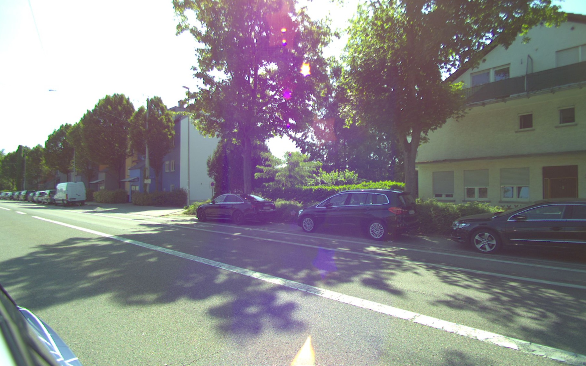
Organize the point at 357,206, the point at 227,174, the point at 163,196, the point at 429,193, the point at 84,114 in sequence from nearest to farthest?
the point at 357,206 → the point at 429,193 → the point at 227,174 → the point at 163,196 → the point at 84,114

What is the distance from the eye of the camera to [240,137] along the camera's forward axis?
712 inches

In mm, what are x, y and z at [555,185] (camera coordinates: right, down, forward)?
(12727, 157, 14492)

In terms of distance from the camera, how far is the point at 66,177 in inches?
2438

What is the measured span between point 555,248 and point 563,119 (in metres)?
11.7

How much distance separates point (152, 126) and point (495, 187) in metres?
28.8

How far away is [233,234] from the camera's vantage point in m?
11.0

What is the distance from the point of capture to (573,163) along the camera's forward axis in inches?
554

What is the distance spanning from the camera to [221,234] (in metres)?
10.9

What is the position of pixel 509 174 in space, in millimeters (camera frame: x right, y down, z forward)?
(11603, -379, 15974)

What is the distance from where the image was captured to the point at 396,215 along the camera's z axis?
9289 mm

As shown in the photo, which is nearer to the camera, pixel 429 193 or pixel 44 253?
pixel 44 253

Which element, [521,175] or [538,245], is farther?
[521,175]

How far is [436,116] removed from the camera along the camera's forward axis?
1110 centimetres

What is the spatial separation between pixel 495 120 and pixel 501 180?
317 centimetres

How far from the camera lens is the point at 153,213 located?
23077 millimetres

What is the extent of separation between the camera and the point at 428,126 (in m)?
11.7

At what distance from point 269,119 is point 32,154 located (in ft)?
226

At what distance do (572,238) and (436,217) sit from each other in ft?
14.0

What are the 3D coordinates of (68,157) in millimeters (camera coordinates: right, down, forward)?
(-36799, -4057, 51037)

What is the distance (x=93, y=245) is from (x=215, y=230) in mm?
4729

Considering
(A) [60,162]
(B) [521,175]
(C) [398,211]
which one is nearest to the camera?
(C) [398,211]

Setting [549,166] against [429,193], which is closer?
[549,166]
